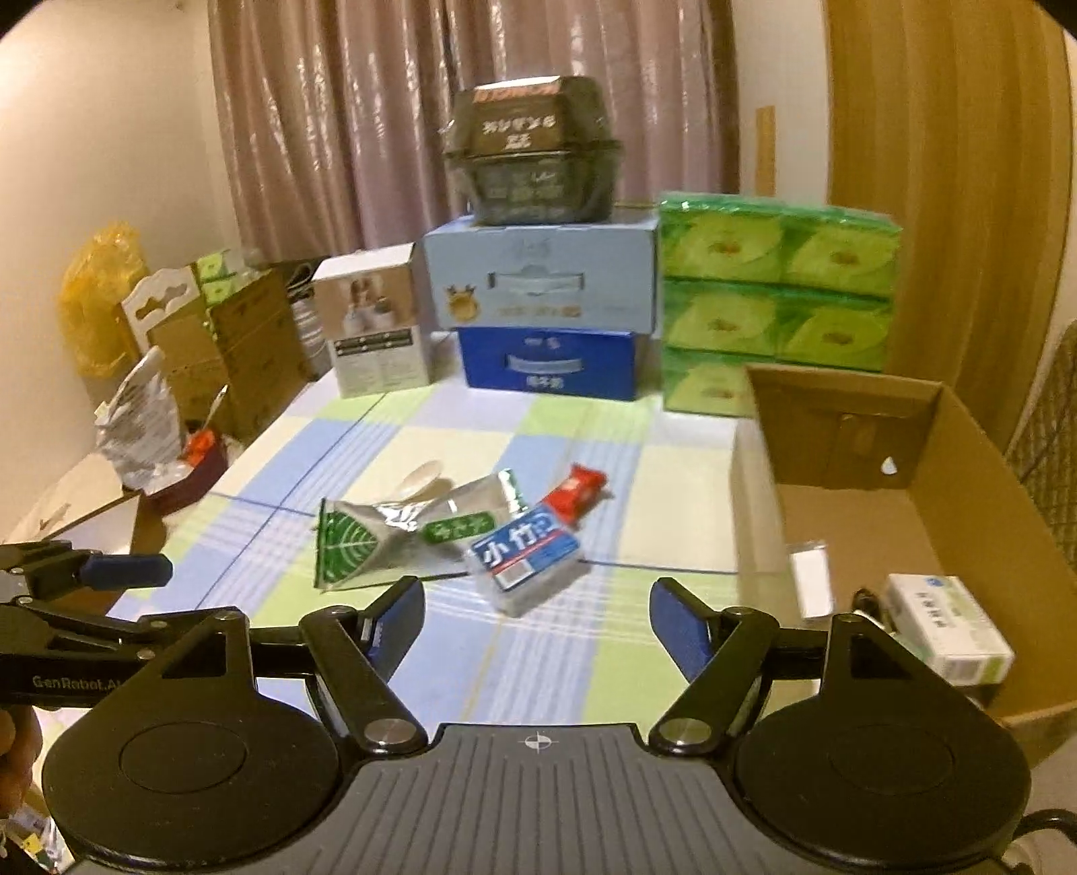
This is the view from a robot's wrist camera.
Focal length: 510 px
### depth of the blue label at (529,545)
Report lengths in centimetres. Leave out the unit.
38.9

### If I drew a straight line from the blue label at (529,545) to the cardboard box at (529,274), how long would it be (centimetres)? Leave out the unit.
32.4

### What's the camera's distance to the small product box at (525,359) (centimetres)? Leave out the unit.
62.1

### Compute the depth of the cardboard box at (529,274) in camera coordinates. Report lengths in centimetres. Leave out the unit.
55.0

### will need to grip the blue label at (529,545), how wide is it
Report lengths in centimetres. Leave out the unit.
4.8

